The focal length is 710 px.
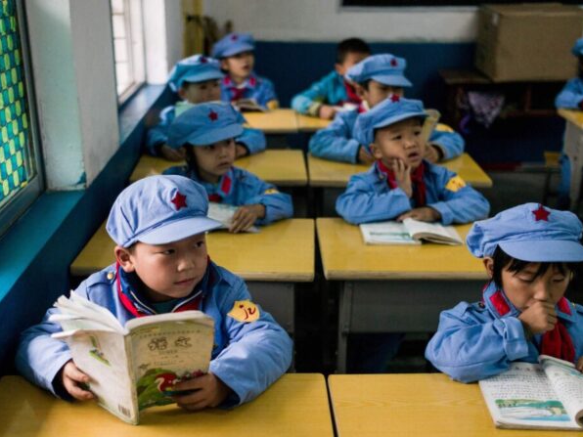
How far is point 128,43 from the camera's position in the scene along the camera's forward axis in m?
4.24

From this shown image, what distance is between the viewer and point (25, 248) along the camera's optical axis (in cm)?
199

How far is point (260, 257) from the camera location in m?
2.41

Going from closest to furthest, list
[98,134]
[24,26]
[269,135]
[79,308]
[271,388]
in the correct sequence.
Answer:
[79,308] < [271,388] < [24,26] < [98,134] < [269,135]

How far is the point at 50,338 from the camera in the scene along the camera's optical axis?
5.64ft

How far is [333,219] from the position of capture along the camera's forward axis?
9.23ft

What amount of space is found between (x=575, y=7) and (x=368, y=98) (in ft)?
8.45

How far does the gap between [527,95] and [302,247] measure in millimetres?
3757

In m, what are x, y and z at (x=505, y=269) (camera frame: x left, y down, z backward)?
(-0.54, 0.13, -1.80)

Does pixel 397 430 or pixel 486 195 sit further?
pixel 486 195

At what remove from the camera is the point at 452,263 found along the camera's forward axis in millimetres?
2389

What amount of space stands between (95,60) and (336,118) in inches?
67.0

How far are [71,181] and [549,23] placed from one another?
414cm

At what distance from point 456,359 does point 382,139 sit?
4.24 ft

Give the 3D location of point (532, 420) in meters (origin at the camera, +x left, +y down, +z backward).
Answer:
(-0.52, 0.44, -1.56)

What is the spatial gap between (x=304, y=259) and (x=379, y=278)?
26cm

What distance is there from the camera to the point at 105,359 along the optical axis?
56.3 inches

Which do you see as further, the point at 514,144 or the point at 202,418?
the point at 514,144

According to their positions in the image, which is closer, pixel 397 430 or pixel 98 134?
pixel 397 430

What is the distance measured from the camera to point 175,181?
174 cm

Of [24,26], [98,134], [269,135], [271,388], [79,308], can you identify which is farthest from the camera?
[269,135]

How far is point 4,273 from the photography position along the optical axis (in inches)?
72.6

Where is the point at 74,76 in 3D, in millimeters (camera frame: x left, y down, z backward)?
(724, -474, -2344)
